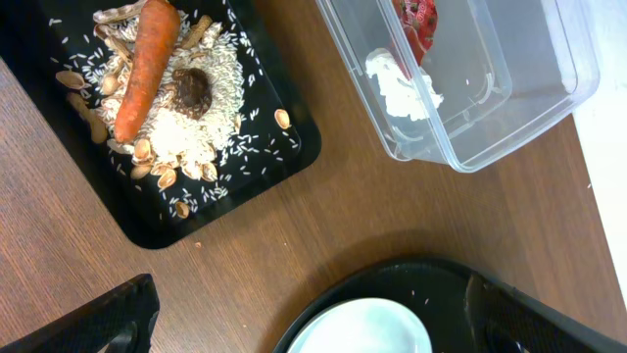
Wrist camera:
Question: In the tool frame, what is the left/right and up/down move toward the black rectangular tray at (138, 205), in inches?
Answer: left 6.4 / down 3.1

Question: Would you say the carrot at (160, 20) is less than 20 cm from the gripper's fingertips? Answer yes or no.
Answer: No

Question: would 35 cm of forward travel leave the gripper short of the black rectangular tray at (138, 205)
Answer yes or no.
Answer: No

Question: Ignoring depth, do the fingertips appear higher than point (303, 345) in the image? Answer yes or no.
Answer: Yes

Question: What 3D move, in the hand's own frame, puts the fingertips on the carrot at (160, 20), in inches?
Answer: left 5.0 / up 2.9 / forward 8.5

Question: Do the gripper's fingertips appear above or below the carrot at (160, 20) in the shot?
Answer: Below

